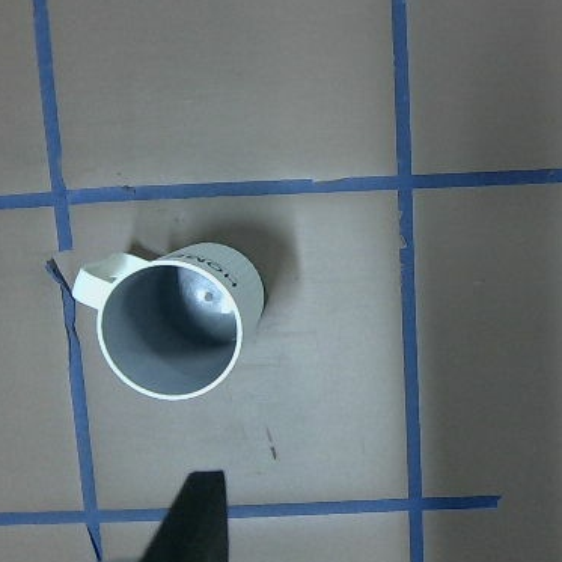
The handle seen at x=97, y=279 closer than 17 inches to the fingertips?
Yes

